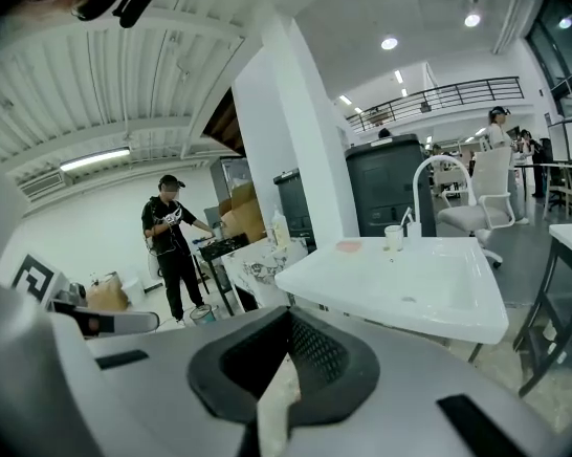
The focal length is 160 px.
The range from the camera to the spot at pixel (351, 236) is 0.9 metres.
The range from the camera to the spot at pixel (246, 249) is 1.3 metres.
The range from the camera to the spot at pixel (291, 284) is 0.6 metres.
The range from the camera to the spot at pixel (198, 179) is 3.7 metres.
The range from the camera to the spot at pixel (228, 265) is 1.1 metres.
